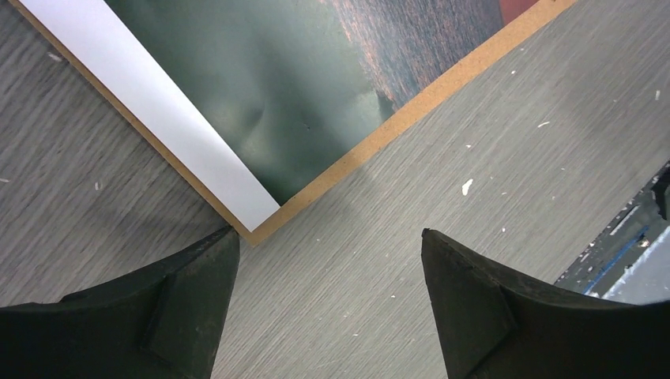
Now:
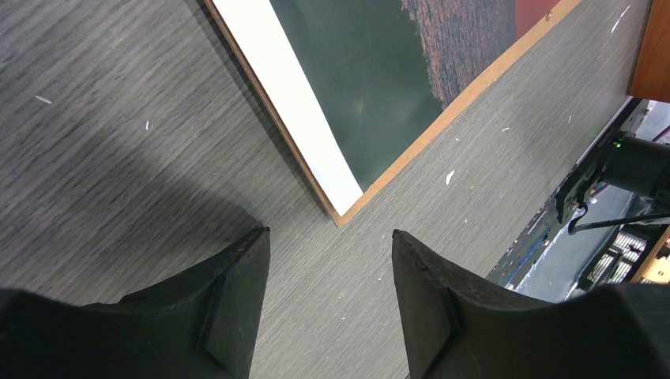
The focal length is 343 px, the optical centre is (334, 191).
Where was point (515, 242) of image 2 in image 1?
[591, 245]
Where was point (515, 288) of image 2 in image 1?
[602, 296]
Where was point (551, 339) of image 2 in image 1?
on the gripper
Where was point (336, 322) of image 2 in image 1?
[347, 339]
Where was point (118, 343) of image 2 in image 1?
on the gripper
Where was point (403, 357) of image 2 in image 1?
[446, 370]
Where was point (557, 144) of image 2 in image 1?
[640, 127]
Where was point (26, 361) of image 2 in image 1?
on the gripper
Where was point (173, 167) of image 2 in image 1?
[131, 217]
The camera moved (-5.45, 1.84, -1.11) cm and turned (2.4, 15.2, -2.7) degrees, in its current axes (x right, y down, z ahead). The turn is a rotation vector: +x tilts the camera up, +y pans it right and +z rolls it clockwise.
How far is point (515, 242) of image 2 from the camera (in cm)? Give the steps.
Match in image 1: (591, 245)
Lens distortion: small
Corrected for the turn = (591, 245) rotated by (-2.4, -15.2, 2.7) degrees = (469, 260)
Shift in x = 469 - 515 = -46 px
Pixels from centre = 469 - 334 = 135 px
Depth = (focal length * move right - pixels from centre * move ahead) / shift = (343 * (-5.45) - 135 * (-1.11)) / (-46) = (-1869.35 - (-149.85)) / (-46) = -1719.5 / (-46) = 37.4 cm
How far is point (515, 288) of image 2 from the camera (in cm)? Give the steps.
Match in image 1: (602, 296)
Lens distortion: small
Corrected for the turn = (602, 296) rotated by (-2.4, -15.2, 2.7) degrees = (476, 304)
Shift in x = 476 - 515 = -39 px
Pixels from centre = 476 - 334 = 142 px
Depth = (focal length * move right - pixels from centre * move ahead) / shift = (343 * (-5.45) - 142 * (-1.11)) / (-39) = (-1869.35 - (-157.62)) / (-39) = -1711.73 / (-39) = 43.9 cm
